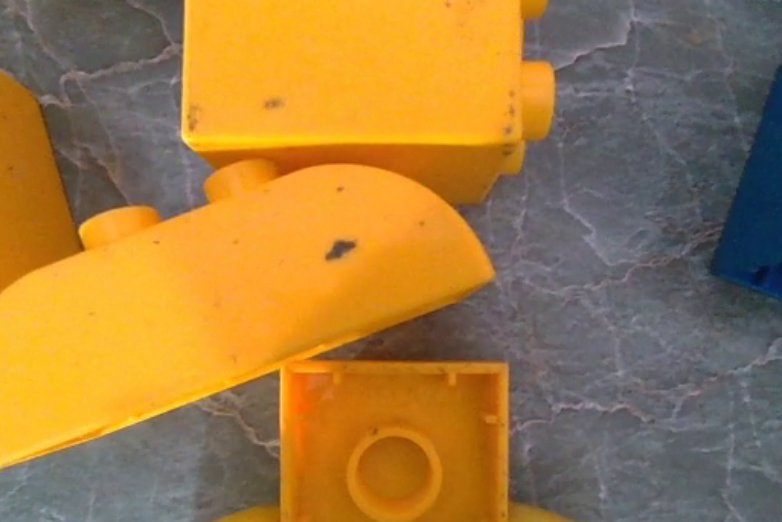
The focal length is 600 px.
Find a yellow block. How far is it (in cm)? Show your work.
Pixel: (354, 57)
Edges: (183, 77), (554, 77)
Span in pixels = 554 - 183 = 371 px
Actual span ≈ 4.3 cm
Distance = focal length × actual span / span in pixels = 600 × 4.3 / 371 = 7.0 cm
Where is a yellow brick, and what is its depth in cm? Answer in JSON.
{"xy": [395, 484], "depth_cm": 8.5}
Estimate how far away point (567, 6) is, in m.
0.100
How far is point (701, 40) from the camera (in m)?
0.099
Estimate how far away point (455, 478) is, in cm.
8.6
